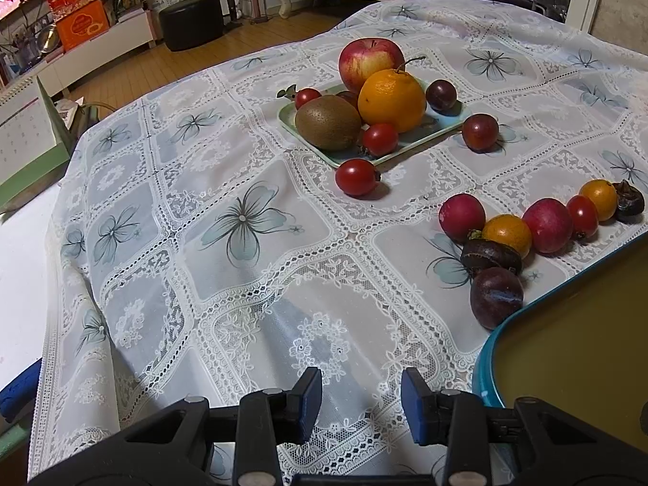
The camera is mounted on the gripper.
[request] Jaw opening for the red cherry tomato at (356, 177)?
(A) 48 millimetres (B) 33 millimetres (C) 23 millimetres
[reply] B
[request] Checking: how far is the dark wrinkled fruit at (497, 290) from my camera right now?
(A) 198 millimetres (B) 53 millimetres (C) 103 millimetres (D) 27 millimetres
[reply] A
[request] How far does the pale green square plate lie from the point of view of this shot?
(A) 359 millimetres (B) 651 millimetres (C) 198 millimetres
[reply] A
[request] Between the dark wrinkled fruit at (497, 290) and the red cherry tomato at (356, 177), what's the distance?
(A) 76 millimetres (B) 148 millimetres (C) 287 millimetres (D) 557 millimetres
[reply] B
